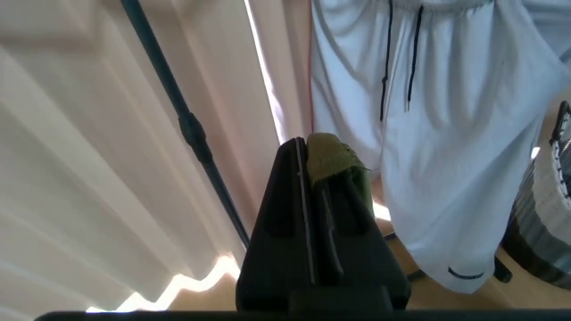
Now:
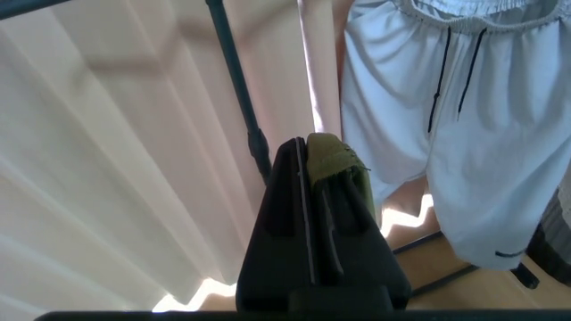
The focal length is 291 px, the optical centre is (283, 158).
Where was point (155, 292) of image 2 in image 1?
[120, 291]
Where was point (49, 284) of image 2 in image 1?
out of view
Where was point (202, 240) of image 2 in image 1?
[162, 234]
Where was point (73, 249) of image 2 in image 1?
[20, 244]
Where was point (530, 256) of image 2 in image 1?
[505, 249]
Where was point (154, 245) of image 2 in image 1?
[113, 240]
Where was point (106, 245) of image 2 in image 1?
[57, 240]
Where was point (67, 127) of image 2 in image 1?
out of view
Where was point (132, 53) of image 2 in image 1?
[54, 32]
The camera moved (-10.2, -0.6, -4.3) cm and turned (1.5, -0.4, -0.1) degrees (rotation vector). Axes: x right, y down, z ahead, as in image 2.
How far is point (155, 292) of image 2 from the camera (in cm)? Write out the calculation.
In image 1: (120, 291)
Lens distortion: small
With the camera's turn undone = (120, 291) rotated by (-1.5, 0.4, 0.1) degrees = (120, 299)
Shift in x = 120 - 155 = -35 px
Pixels from centre = 120 - 283 = -163 px
Depth = (focal length * move right - pixels from centre * move ahead) / shift = (291 * (-10.2) - (-163) * (-4.3)) / (-35) = (-2968.2 - 700.9) / (-35) = -3669.1 / (-35) = 104.8 cm
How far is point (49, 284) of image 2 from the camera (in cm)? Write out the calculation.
In image 1: out of view, so can't triangulate
Estimated depth: about 87.3 cm
